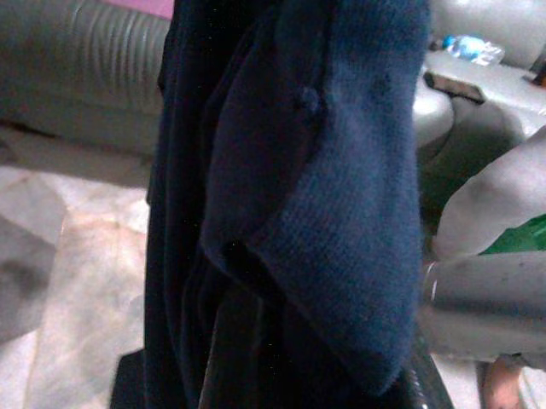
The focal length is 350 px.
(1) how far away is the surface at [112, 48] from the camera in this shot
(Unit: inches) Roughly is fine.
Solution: 27 inches
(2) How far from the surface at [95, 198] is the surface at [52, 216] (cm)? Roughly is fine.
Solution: 10 centimeters
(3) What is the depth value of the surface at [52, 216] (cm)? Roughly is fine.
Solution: 82 centimeters
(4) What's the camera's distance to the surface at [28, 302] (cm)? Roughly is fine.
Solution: 71 centimeters
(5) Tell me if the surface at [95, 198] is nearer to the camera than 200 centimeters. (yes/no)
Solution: yes
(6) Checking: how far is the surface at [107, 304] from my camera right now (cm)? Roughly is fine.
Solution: 76 centimeters
